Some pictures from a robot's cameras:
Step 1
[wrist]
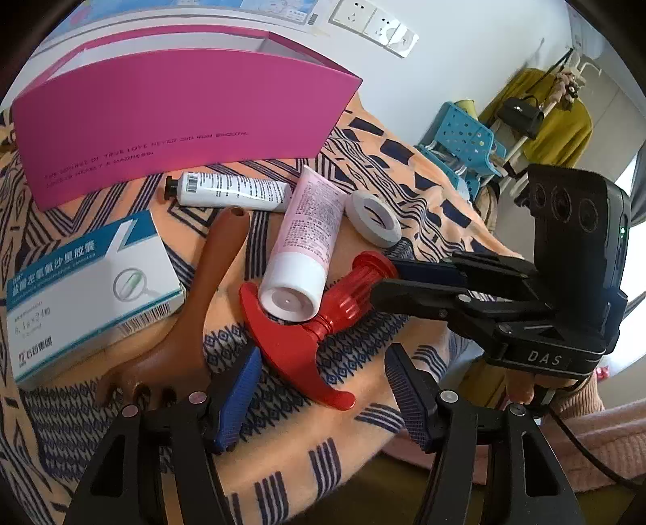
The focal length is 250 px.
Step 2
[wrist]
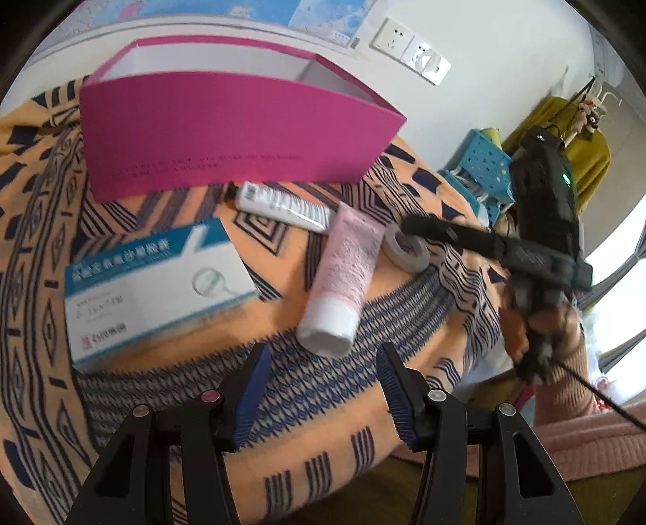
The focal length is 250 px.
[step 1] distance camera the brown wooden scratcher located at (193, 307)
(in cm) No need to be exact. 11
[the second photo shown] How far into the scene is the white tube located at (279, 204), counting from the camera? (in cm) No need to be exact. 19
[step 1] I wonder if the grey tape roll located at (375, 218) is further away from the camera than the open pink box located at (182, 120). Yep
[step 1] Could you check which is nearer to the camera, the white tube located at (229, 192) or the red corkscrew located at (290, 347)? red corkscrew
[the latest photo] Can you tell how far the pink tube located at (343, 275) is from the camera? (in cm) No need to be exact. 16
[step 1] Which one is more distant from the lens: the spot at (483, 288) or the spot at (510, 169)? spot at (510, 169)
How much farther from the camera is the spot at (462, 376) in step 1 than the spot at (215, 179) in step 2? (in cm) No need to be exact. 92
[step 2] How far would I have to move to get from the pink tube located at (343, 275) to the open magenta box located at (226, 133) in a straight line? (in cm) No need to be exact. 14
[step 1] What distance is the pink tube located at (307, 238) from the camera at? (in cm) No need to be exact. 14
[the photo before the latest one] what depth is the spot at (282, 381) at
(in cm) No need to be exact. 12
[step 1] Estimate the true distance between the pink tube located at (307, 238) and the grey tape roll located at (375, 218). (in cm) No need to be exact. 10
